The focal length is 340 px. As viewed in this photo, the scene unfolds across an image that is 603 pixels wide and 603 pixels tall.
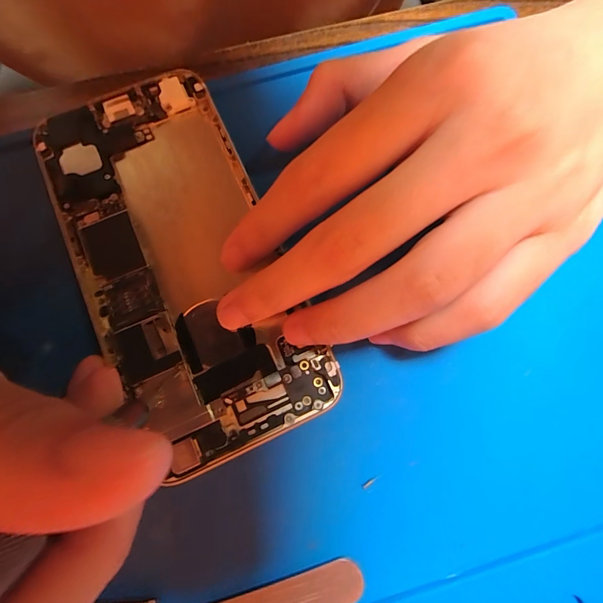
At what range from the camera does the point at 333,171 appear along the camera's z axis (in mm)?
84

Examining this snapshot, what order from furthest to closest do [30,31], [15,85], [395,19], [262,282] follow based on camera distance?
[15,85]
[30,31]
[395,19]
[262,282]

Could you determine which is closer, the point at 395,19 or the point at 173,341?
the point at 173,341

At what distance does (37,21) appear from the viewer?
0.184 meters

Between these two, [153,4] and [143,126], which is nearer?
[143,126]

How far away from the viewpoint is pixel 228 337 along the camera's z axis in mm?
112

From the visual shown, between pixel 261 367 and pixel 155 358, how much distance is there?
1.34 inches

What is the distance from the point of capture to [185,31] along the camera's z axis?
0.198 m

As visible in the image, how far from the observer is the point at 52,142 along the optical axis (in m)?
0.125

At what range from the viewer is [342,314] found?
0.089 metres

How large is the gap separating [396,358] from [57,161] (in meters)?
0.139

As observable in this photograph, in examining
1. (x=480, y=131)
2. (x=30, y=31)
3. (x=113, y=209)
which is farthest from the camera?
(x=30, y=31)

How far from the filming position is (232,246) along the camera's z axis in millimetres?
111

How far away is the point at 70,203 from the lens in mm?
119

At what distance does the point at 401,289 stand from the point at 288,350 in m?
0.047

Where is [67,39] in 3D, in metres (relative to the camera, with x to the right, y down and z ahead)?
(-0.136, -0.152, 0.196)

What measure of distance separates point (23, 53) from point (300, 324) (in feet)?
0.767

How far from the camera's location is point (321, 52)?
0.141m

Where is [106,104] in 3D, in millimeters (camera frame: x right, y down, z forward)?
(-73, -74, 127)

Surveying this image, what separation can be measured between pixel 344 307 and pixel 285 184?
0.037 meters

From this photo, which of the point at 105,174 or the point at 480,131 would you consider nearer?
the point at 480,131

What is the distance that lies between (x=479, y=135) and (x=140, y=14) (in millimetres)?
215

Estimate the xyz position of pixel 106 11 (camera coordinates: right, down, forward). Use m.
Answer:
(-0.110, -0.163, 0.190)
